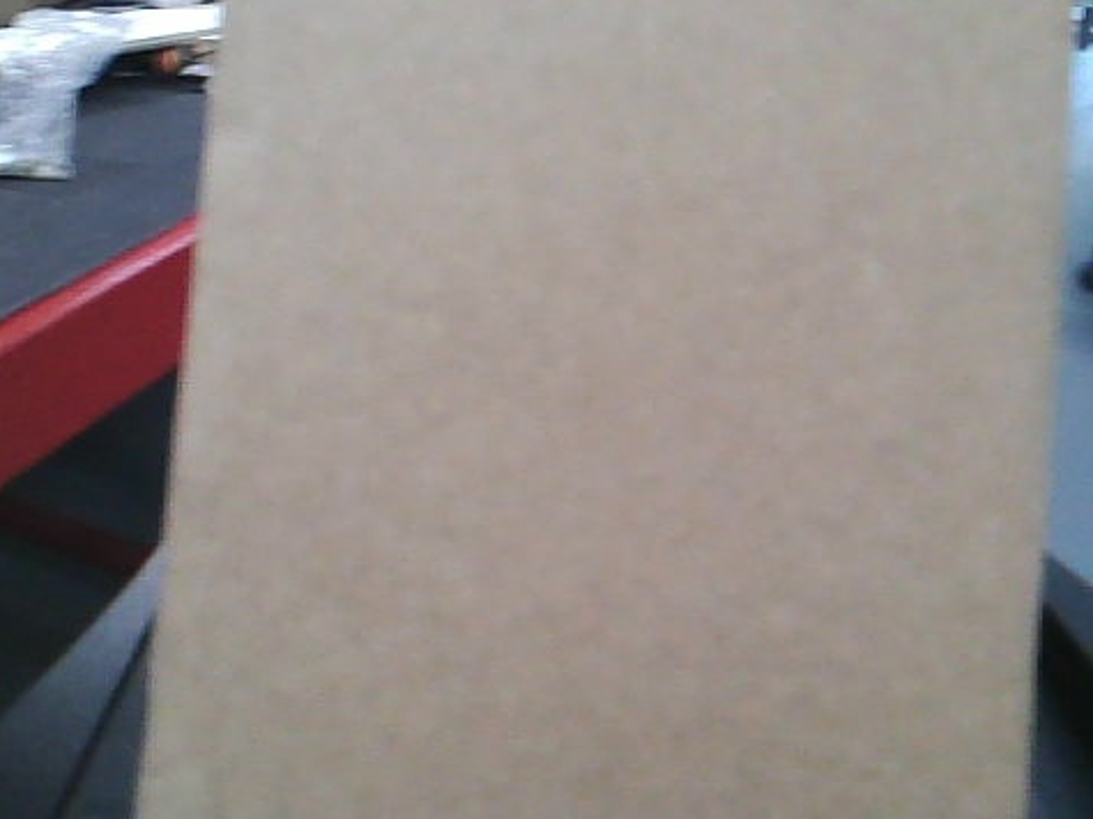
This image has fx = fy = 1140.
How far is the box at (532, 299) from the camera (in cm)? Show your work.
True size ≈ 5.3 cm
Endpoints: (194, 284), (1054, 324)
Size in pixels = √((1054 − 194)² + (324 − 284)²) = 861 px
Distance from the camera = focal length × true size ÷ size in pixels = 1140 × 5.3 ÷ 861 = 7.0 cm
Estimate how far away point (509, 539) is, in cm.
7.1
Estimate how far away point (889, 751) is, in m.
0.07
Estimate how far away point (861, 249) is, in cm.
7.1
